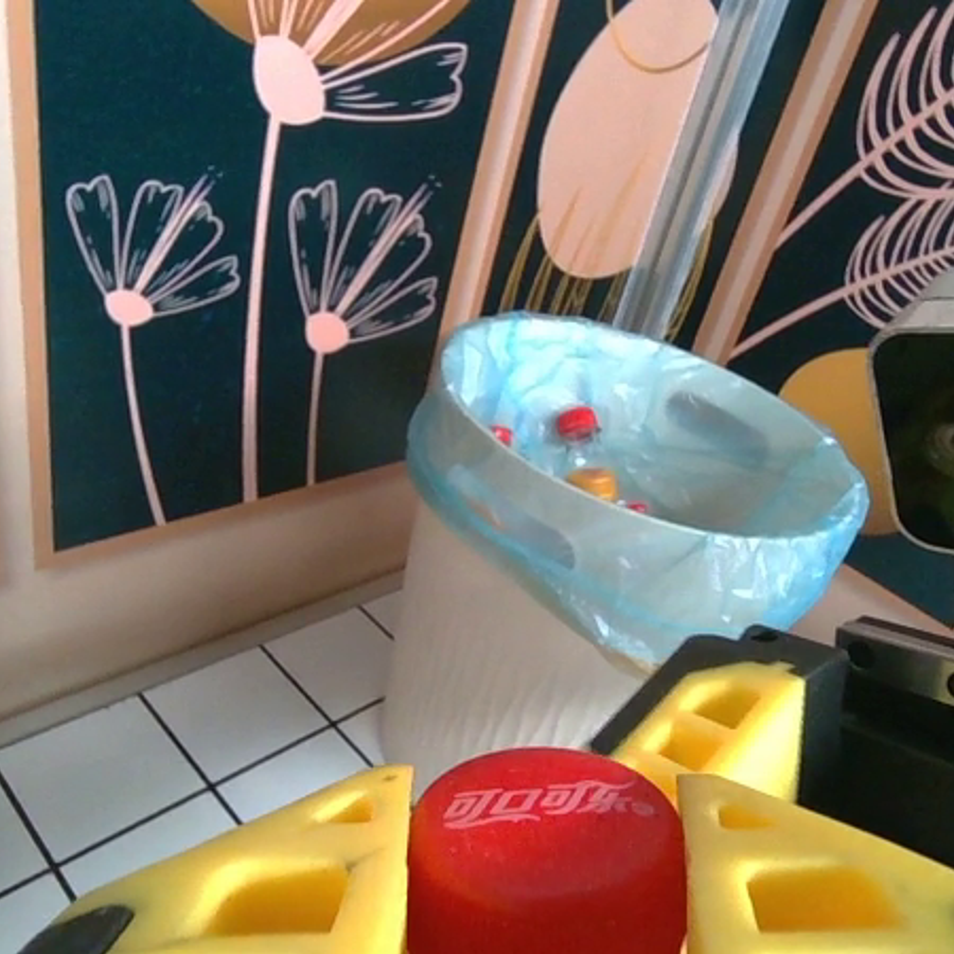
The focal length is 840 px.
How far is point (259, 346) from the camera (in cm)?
57.0
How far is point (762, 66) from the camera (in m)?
0.752
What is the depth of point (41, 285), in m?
0.444
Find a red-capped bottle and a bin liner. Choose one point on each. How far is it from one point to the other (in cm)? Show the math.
Red-capped bottle: pixel (548, 853), depth ≈ 7.4 cm
Bin liner: pixel (753, 492), depth ≈ 58.0 cm
Gap across the image ≈ 16.4 cm
Depth gap = 58.0 - 7.4 = 50.6 cm
Total distance = √(gap across the image² + depth gap²) = √(16.4² + 50.6²) = 53.2 cm
